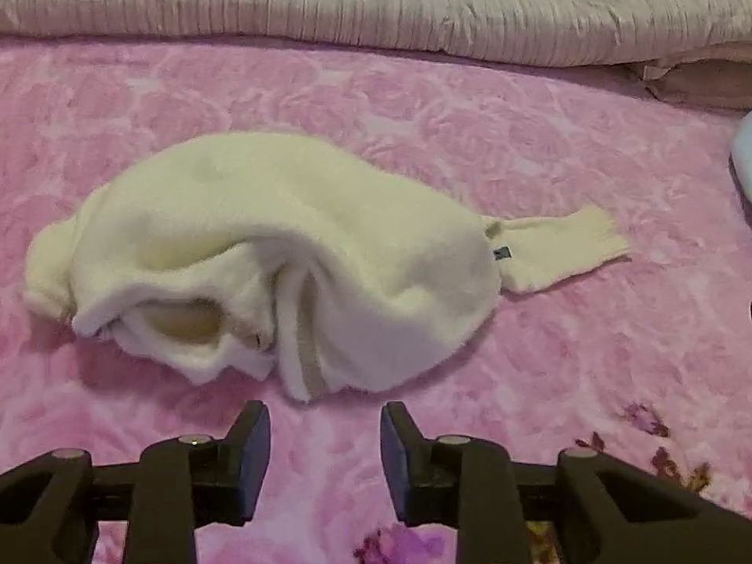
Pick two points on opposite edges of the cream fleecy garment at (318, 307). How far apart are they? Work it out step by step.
Physical size ≈ 21.8 cm
Endpoints: (304, 400), (344, 151)
Size in the image = √((344 − 304)² + (400 − 151)²) = 252 px
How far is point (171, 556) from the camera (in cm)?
6.7
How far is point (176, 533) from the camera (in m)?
0.07
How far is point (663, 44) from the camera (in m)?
0.87
